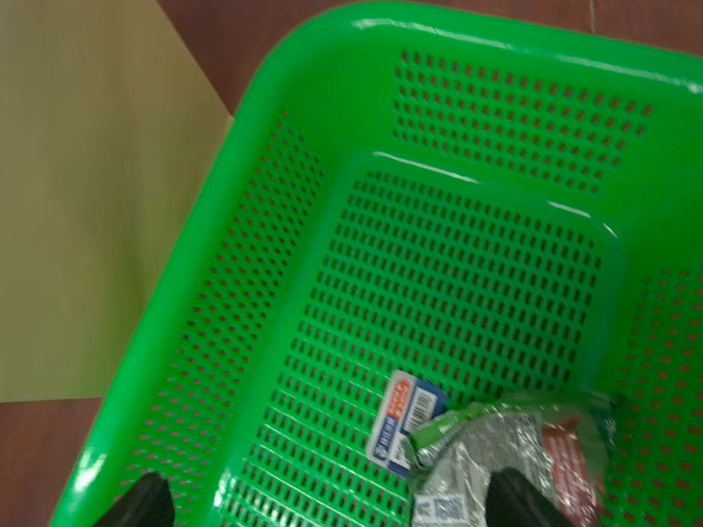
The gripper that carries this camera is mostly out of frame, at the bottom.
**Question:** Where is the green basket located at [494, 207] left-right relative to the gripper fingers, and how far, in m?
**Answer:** 0.103 meters to the right

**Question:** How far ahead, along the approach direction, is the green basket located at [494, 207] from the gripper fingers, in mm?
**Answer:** About 194 millimeters

